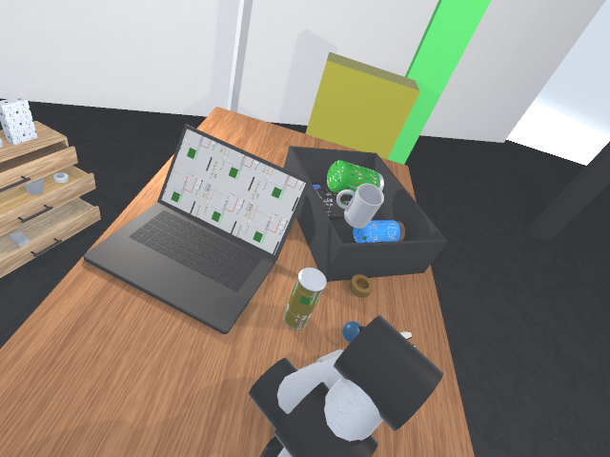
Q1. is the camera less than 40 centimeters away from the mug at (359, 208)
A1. no

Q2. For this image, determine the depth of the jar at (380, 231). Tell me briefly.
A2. I'd say 89.0 centimeters.

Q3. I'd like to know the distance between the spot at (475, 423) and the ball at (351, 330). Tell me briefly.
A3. My estimate is 143.6 centimeters.

